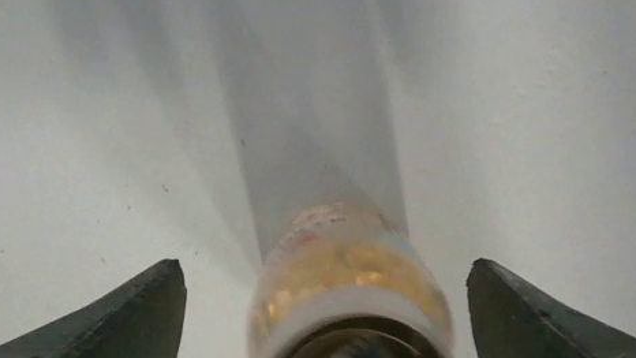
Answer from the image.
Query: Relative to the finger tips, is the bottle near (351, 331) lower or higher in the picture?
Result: Lower.
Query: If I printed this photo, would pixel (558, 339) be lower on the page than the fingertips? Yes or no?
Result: Yes.
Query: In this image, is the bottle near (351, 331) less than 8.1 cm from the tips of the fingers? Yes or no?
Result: Yes.
